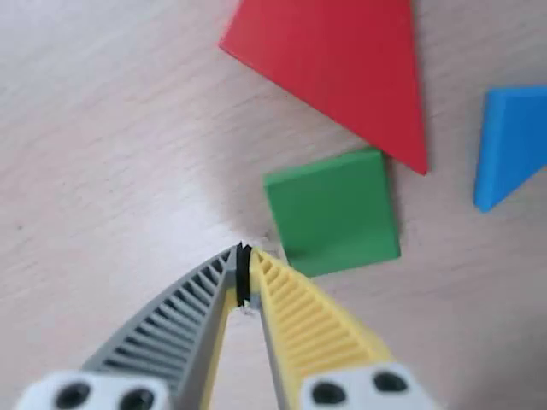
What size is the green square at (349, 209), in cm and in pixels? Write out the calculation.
Real size ≈ 3.7 cm
Edge pixels: (277, 226), (392, 200)
Size in the image = √((392 − 277)² + (226 − 200)²) = 118 px
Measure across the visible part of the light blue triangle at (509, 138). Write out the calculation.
Real size ≈ 3.0 cm
Edge pixels: (509, 88), (509, 194)
Size in the image = 194 − 88 = 106 px
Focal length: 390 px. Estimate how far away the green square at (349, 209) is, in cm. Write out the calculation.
Distance = focal length × real size / size in the image = 390 × 3.7 / 118 = 12.2 cm
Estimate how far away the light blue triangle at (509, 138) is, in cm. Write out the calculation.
Distance = focal length × real size / size in the image = 390 × 3.0 / 106 = 11.0 cm
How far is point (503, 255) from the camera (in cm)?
13.3
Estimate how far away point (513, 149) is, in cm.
11.0
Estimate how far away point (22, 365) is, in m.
0.16
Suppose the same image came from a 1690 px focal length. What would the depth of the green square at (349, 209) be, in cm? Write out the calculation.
Distance = focal length × real size / size in the image = 1690 × 3.7 / 118 = 53.0 cm
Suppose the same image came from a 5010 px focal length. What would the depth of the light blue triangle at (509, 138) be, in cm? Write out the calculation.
Distance = focal length × real size / size in the image = 5010 × 3.0 / 106 = 141.8 cm
